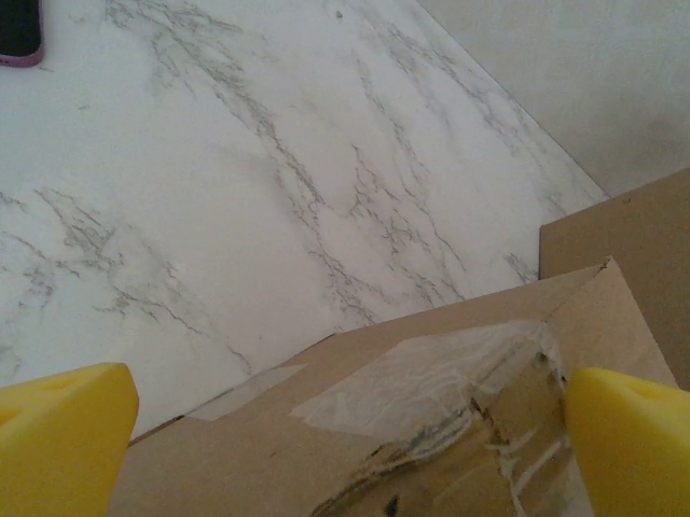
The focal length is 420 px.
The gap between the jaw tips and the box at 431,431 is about 2.4 centimetres.
